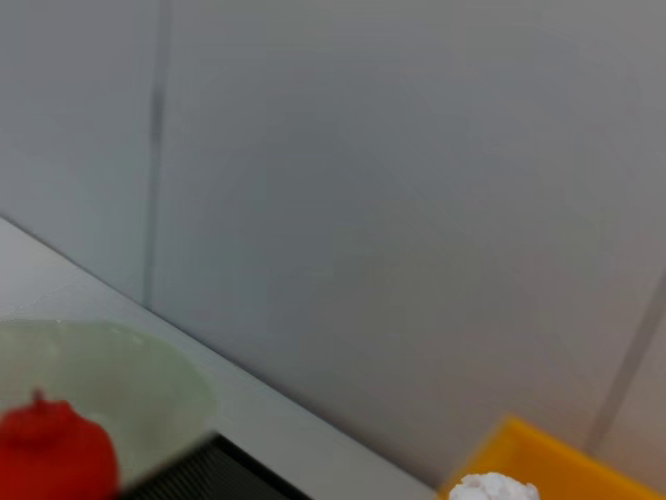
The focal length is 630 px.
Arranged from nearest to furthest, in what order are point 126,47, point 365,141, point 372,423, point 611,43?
point 611,43 < point 365,141 < point 372,423 < point 126,47

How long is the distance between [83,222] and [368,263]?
34.4cm

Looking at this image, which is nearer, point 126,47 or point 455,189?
point 455,189

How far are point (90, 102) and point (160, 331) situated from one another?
21.7 centimetres

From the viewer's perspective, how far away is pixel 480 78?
1.151 feet

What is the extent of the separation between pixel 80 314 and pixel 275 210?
9.46 inches

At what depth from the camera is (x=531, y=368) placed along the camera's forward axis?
378 mm

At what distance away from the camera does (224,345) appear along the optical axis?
21.53 inches

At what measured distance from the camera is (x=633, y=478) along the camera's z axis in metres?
0.355

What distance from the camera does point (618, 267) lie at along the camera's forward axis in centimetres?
33.4

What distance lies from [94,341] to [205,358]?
10.5 centimetres

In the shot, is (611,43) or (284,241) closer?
(611,43)

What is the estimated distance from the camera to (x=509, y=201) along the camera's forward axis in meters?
0.360

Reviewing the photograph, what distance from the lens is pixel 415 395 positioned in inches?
17.12

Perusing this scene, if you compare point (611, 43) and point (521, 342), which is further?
point (521, 342)

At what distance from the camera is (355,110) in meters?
0.404

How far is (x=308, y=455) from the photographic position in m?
0.464

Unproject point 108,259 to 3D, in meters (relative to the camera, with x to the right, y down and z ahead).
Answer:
(-0.227, 0.008, 0.623)

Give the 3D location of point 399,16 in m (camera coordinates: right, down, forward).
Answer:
(0.034, -0.137, 0.370)

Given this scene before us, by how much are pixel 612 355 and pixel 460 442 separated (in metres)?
0.124

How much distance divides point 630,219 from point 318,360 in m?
0.248

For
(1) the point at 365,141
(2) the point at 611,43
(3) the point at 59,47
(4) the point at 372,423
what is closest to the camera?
(2) the point at 611,43

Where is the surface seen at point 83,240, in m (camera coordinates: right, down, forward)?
(-0.259, -0.012, 0.641)
